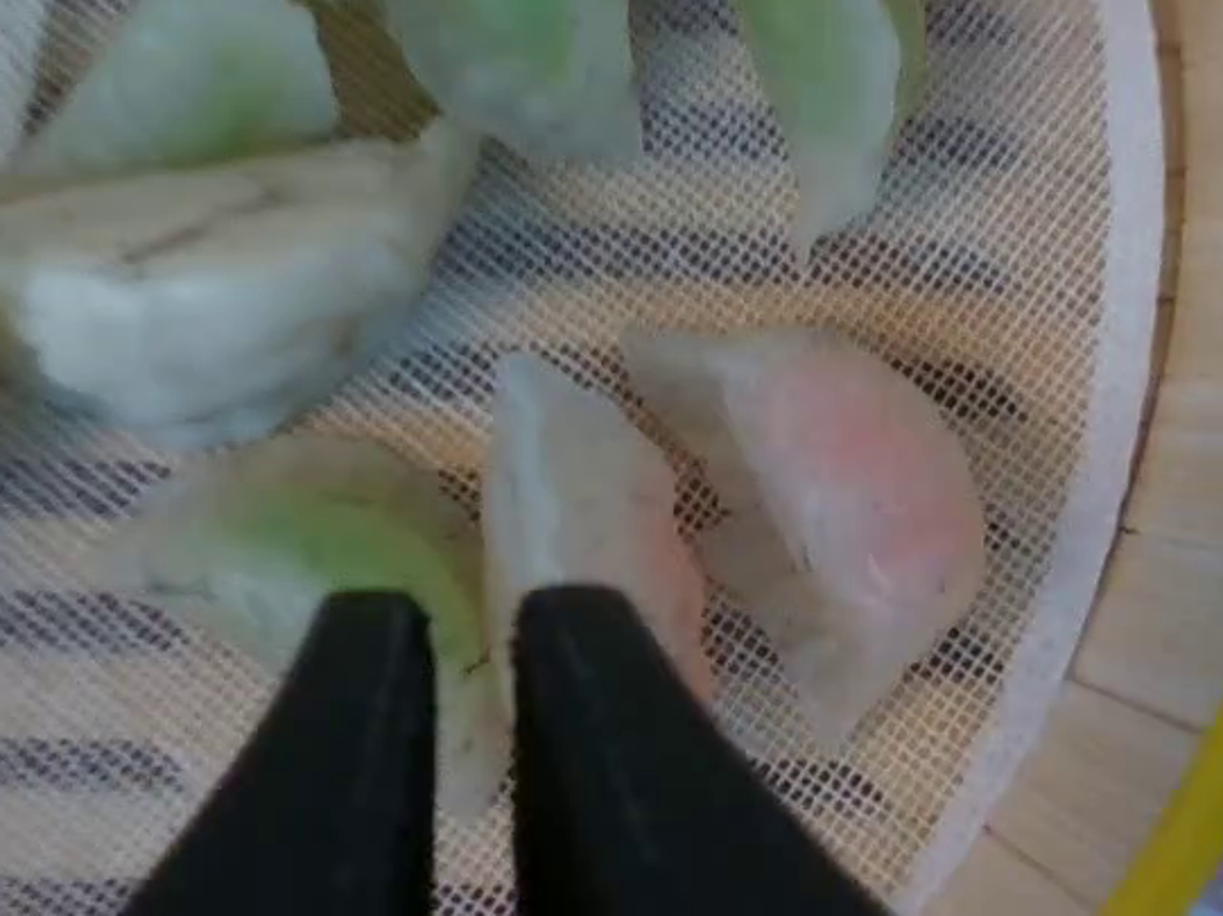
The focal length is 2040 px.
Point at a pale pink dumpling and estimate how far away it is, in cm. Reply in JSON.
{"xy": [844, 550], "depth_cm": 22.2}
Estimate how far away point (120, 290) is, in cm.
20.4
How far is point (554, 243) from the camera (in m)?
0.228
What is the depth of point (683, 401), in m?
0.226
